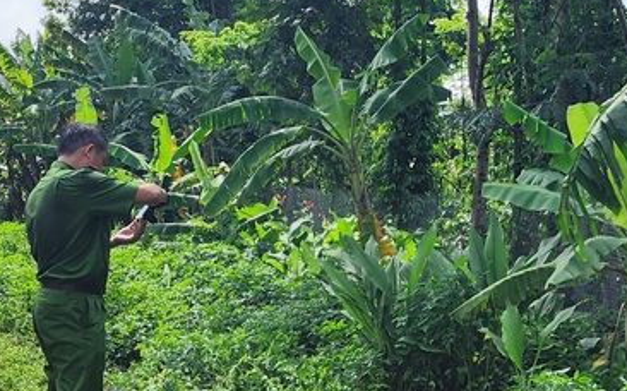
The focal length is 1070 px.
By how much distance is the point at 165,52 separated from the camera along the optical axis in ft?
62.1

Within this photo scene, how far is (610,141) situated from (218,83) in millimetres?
12918

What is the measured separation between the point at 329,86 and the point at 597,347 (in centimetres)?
416

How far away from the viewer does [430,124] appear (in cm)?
1481

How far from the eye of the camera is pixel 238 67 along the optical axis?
17.8 meters

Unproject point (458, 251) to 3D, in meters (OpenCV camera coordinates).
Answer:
(1.29, 0.50, 9.50)

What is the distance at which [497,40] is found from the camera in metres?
14.9

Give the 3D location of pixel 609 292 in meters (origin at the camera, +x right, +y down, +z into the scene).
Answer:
(2.79, 0.92, 10.07)

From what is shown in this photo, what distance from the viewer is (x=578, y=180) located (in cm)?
552

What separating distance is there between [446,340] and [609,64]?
20.4ft

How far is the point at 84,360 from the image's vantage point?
5638 mm

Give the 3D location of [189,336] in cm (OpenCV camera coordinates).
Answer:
(-102, 116, 876)

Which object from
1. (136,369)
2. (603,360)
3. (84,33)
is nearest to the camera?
(603,360)

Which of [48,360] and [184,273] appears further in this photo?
[184,273]

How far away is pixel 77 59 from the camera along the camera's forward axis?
795 inches

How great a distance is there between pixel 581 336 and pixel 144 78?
37.8ft

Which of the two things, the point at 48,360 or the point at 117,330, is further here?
the point at 117,330

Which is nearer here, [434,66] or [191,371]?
[191,371]

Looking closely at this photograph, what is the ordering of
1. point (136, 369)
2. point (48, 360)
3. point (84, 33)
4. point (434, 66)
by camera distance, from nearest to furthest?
point (48, 360), point (136, 369), point (434, 66), point (84, 33)

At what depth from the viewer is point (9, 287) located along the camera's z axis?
1178cm

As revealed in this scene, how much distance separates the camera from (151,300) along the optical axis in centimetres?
1037

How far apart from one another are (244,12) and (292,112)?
7790 mm

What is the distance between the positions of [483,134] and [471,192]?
2004mm
